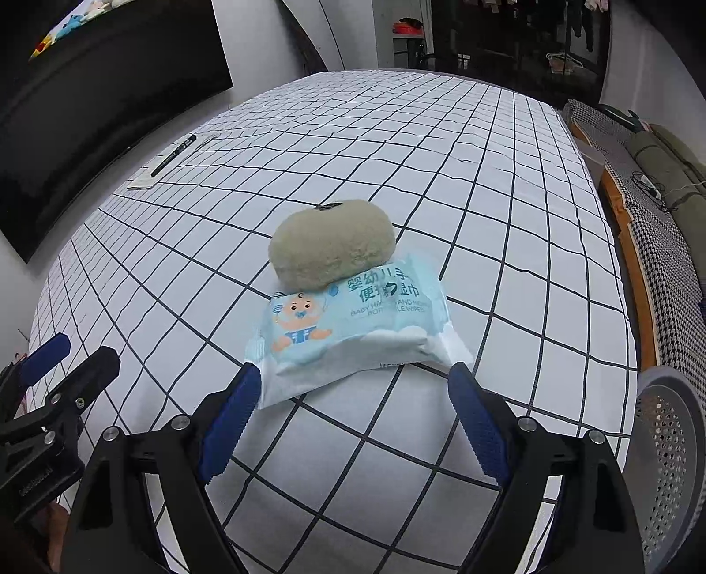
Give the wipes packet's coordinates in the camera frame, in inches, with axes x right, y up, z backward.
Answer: (0.6, -0.3, -4.8)
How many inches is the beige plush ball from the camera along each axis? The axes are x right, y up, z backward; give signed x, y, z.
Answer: (-0.6, 1.0, -5.0)
